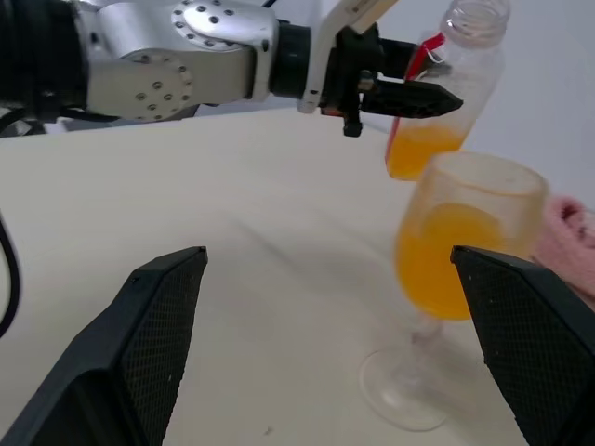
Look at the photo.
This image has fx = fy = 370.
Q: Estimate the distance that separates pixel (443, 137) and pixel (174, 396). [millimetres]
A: ~274 mm
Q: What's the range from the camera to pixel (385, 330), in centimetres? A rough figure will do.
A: It's 31 cm away.
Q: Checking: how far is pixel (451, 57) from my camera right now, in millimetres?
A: The camera is 250 mm from pixel (451, 57).
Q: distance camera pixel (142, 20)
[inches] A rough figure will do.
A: Somewhere near 8 in.
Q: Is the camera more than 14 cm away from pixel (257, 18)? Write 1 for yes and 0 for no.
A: 1
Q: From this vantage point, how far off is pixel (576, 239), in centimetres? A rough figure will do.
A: Depth: 36 cm.
